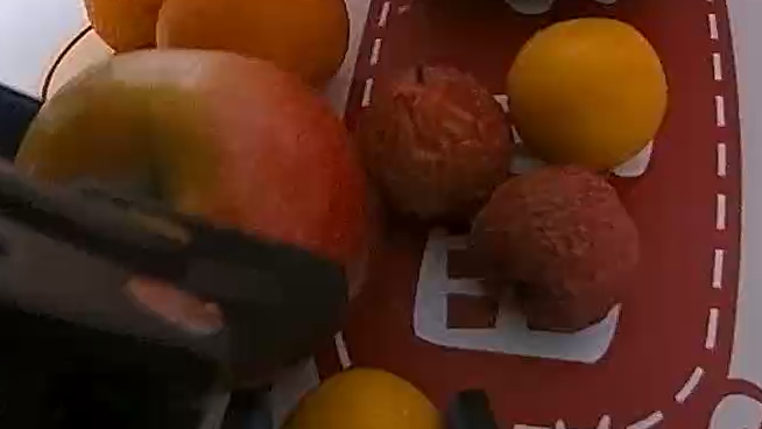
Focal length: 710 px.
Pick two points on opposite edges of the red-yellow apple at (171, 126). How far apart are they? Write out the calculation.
Actual span ≈ 5.8 cm
Edges: (63, 87), (365, 197)
Span in the image = √((365 - 63)² + (197 - 87)²) = 321 px
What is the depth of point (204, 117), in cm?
11.2
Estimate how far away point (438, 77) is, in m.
0.138
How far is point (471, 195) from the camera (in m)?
0.138
